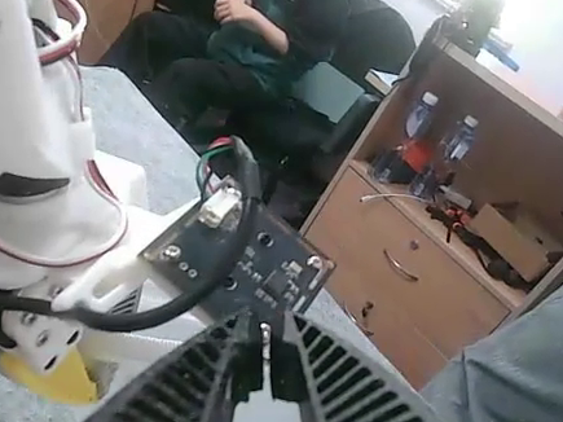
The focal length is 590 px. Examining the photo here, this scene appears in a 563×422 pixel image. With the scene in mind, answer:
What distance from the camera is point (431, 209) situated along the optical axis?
1.619 metres

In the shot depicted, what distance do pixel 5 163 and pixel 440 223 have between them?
148.2 cm

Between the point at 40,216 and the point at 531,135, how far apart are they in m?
1.509

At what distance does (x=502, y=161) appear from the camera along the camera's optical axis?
159.1cm

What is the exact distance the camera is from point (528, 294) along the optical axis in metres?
1.450

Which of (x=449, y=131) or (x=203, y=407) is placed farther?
(x=449, y=131)

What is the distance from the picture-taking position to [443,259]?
1.520m

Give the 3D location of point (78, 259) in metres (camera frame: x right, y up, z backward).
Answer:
(-0.079, -0.019, -0.233)

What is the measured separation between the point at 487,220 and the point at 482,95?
33.9 centimetres

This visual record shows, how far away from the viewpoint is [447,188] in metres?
1.677

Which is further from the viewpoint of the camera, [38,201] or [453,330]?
[453,330]

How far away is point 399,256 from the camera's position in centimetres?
160.6

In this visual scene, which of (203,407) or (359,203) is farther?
(359,203)

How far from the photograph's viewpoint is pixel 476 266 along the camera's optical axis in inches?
58.47

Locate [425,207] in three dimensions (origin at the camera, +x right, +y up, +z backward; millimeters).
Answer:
(404, 9, -1634)

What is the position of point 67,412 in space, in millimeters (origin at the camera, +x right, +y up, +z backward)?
(-146, -138, -411)

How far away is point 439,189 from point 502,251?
28.1 cm

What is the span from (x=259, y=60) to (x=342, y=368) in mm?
1830

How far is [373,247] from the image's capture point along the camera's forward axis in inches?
65.25

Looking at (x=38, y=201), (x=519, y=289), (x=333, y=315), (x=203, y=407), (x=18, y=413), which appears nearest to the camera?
(x=203, y=407)

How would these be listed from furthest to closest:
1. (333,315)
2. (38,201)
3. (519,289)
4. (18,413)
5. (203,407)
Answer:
(519,289) > (333,315) > (18,413) > (38,201) > (203,407)

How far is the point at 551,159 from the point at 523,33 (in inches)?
39.76

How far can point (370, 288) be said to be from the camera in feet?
5.474
